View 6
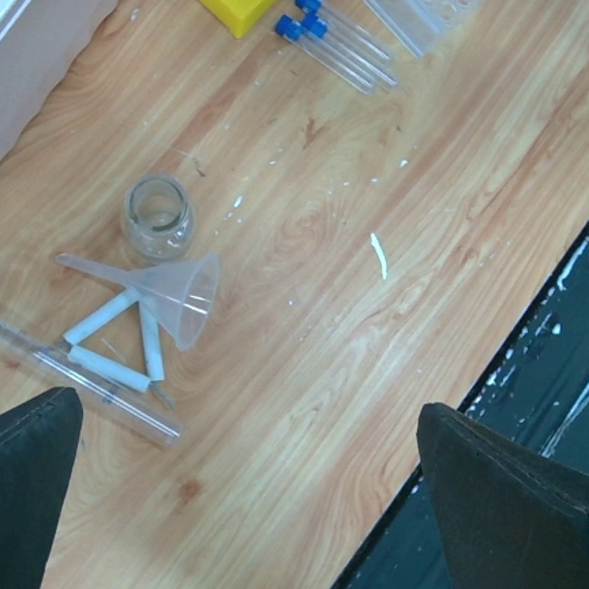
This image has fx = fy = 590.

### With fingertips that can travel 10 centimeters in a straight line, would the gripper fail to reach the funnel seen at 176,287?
Yes

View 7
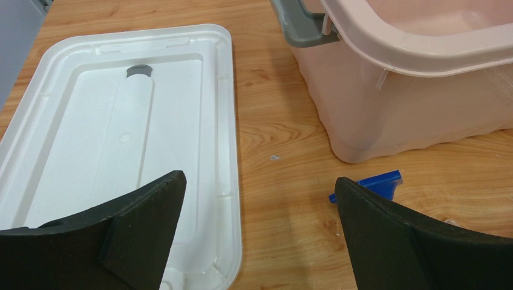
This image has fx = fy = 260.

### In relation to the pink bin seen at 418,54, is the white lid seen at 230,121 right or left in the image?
Left

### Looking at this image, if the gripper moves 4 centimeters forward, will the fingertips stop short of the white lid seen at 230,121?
Yes

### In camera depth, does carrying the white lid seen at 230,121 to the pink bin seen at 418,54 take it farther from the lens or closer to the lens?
Closer

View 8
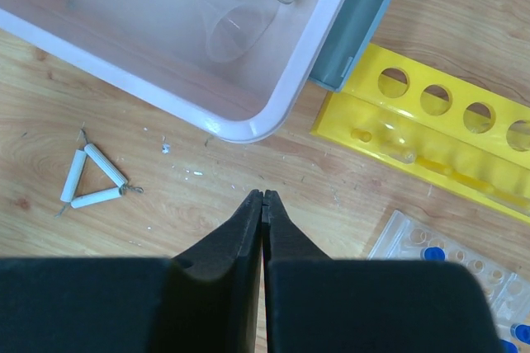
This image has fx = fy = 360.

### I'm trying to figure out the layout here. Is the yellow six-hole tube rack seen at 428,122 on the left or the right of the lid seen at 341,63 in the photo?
Right

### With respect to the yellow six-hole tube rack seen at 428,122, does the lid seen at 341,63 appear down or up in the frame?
Up

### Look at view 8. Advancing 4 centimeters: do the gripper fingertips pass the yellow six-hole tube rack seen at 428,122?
No

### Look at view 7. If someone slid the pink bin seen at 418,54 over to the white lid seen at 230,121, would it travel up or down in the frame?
Down

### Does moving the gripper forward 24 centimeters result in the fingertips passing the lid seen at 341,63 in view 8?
Yes

